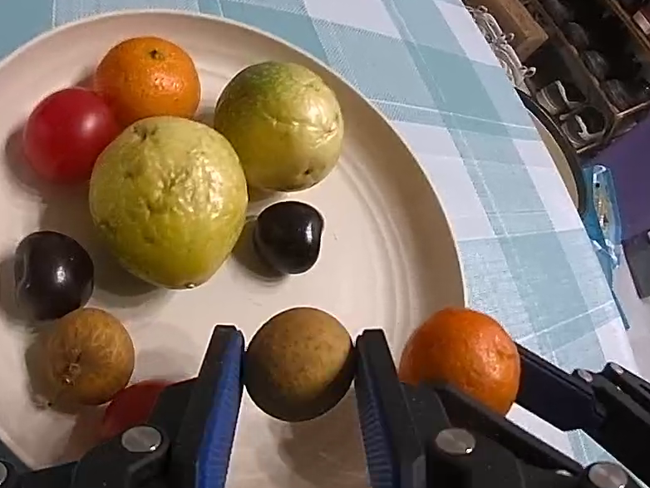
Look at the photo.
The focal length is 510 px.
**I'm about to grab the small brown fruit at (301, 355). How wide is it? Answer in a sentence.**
My estimate is 1.1 inches.

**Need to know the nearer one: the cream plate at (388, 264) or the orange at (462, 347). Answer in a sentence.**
The orange is closest.

